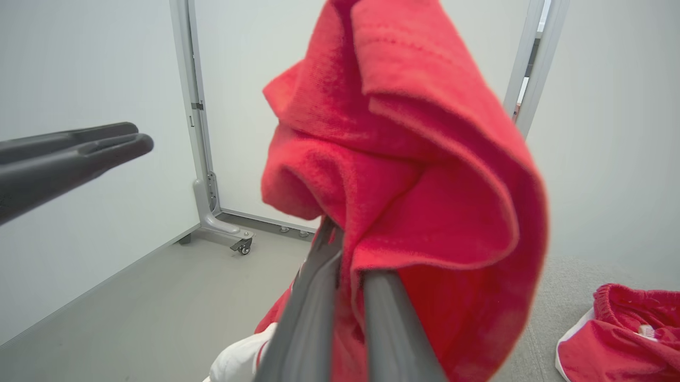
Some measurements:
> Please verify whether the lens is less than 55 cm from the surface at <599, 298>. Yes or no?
yes
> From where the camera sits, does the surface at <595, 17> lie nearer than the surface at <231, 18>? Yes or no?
yes
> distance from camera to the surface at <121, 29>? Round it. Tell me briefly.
60 cm from the camera.
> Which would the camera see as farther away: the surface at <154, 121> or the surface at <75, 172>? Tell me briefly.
The surface at <154, 121> is deeper.
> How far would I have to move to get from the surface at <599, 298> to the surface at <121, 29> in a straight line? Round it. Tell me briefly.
That's roughly 102 cm.
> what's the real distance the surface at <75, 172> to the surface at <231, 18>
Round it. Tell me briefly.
Estimated: 87 cm.
